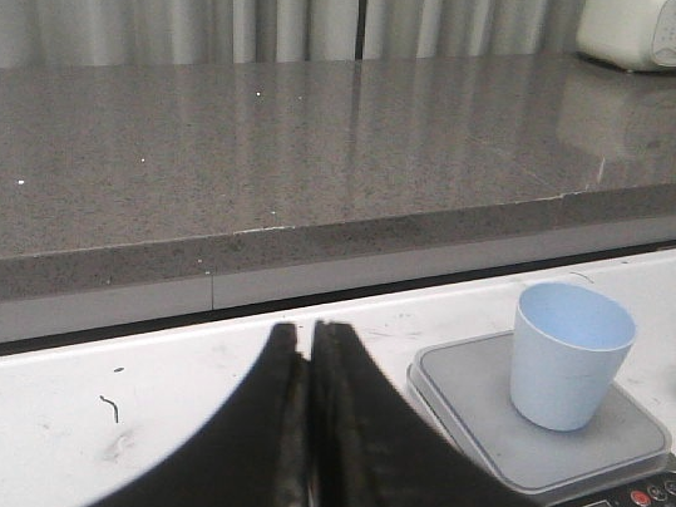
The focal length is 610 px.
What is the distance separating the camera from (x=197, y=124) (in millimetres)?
803

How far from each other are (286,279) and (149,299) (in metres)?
0.13

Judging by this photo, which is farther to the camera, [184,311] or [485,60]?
[485,60]

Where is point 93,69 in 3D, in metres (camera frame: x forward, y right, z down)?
(1.025, -0.416, -0.312)

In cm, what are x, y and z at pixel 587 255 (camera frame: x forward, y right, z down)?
(73.9, 29.3, 0.2)

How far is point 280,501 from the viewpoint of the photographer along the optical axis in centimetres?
6.6

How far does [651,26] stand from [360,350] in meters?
1.22

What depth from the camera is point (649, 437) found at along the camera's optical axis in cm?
44.9

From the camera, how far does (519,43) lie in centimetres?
131.7

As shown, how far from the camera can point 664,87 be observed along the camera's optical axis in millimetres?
1102

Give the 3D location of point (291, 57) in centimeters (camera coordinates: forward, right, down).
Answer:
(115.9, -8.9, -37.5)

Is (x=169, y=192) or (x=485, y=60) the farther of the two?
(x=485, y=60)

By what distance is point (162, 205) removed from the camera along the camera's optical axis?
0.59m

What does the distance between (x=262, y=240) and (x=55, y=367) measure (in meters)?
0.21

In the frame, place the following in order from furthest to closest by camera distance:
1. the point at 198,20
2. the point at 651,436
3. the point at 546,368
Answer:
the point at 198,20, the point at 651,436, the point at 546,368

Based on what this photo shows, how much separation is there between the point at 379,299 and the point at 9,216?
364 millimetres

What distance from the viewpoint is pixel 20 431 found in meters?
0.46

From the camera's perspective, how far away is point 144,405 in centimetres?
49.3

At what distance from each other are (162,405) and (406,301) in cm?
26.8

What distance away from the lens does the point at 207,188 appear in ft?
2.06

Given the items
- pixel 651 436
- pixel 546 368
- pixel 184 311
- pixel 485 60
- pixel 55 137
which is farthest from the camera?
pixel 485 60

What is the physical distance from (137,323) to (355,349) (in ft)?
1.66

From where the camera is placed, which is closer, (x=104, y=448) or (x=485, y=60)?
(x=104, y=448)
